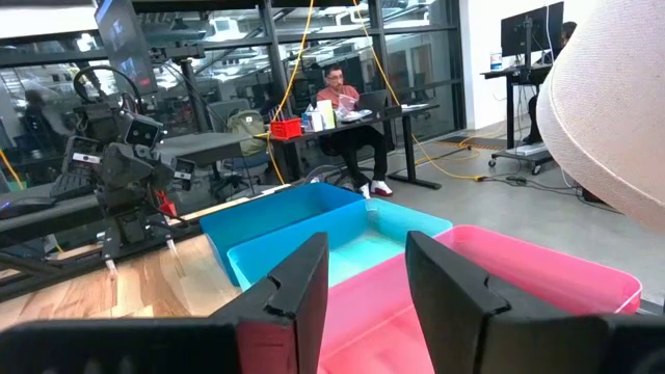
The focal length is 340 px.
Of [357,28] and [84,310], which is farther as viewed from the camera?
[357,28]

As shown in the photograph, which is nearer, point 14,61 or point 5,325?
point 5,325

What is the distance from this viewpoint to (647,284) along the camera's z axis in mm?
1573

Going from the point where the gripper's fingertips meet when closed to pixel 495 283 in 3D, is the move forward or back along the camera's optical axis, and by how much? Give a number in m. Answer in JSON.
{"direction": "back", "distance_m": 0.039}

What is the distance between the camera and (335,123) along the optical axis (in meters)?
2.679

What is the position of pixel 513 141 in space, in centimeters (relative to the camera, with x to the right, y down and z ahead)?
(210.7, -56.2, 399.9)

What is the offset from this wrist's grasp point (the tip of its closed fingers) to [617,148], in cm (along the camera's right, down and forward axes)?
(11.4, -3.7, 3.9)

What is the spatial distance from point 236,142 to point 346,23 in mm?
3400

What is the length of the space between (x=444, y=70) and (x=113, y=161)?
4.918m

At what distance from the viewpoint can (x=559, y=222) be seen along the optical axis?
2281 millimetres

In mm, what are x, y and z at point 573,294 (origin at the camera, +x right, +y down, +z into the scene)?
(228, 102, 322)

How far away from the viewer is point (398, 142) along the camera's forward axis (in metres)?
4.677

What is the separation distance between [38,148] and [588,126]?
3.992 metres

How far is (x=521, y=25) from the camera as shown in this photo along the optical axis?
3060 mm

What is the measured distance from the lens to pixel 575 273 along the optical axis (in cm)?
31.8

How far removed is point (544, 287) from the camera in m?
0.343

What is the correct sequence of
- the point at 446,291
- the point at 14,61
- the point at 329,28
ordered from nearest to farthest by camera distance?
the point at 446,291, the point at 14,61, the point at 329,28

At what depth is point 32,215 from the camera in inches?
33.85

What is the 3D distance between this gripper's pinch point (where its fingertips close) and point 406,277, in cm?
29.2

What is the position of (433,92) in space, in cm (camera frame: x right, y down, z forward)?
(136.7, -135.9, 476.2)

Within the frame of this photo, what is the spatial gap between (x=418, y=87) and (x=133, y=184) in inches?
176.23

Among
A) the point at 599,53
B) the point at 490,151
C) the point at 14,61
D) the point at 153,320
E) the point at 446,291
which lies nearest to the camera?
the point at 153,320

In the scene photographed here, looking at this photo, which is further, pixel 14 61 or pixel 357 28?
pixel 357 28

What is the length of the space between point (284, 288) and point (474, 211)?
111.78 inches

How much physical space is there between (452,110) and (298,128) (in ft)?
10.635

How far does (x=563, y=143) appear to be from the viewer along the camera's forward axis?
0.162 metres

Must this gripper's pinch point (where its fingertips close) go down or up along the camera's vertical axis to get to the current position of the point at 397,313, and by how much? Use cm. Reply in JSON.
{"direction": "down", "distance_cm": 12.3}
